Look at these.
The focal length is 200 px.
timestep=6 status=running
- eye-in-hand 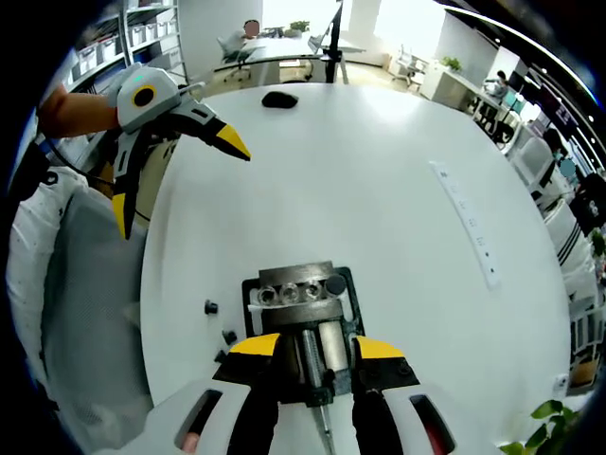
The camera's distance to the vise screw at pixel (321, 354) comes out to one hundred eighty-nine millimetres.
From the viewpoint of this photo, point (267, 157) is three hundred forty millimetres away.
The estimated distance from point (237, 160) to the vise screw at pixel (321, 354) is three hundred forty-two millimetres.
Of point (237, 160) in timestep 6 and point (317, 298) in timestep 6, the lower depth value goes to point (317, 298) in timestep 6.
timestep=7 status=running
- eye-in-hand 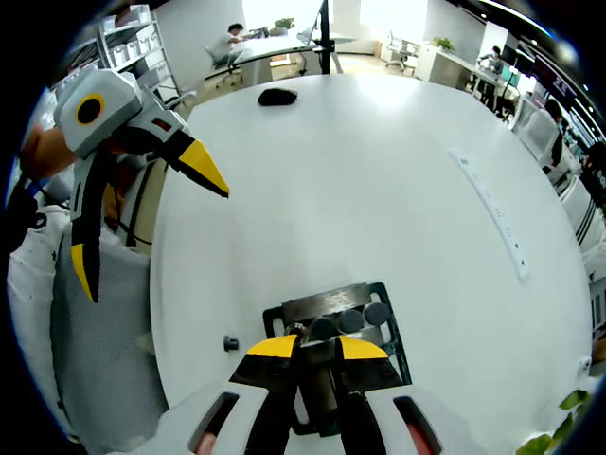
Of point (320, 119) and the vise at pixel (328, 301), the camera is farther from point (320, 119).
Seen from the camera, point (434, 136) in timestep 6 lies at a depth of four hundred forty-six millimetres.
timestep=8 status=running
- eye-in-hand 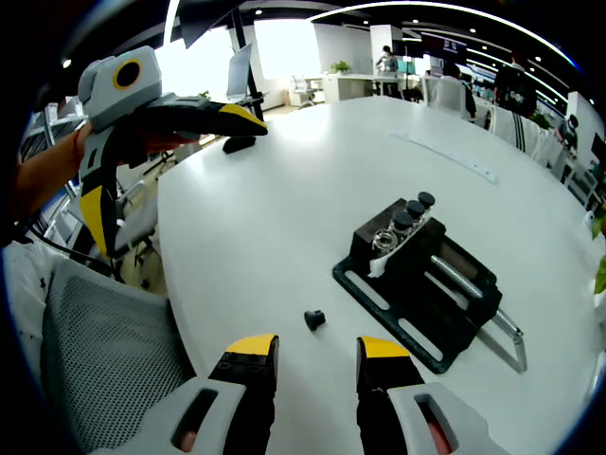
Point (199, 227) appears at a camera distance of two hundred eighty-one millimetres.
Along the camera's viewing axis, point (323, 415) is one hundred seventeen millimetres out.
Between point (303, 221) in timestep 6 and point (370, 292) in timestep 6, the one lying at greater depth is point (303, 221) in timestep 6.
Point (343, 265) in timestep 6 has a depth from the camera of two hundred sixty millimetres.
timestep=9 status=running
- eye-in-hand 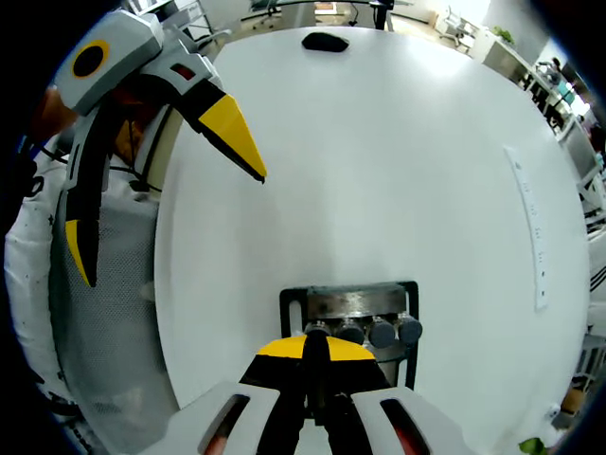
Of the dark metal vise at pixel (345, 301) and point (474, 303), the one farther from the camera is point (474, 303).
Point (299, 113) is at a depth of two hundred twenty-nine millimetres.
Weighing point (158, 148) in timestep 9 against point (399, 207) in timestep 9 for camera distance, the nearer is point (399, 207) in timestep 9.
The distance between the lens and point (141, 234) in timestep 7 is one thousand one hundred thirty-seven millimetres.
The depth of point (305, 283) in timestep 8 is two hundred one millimetres.
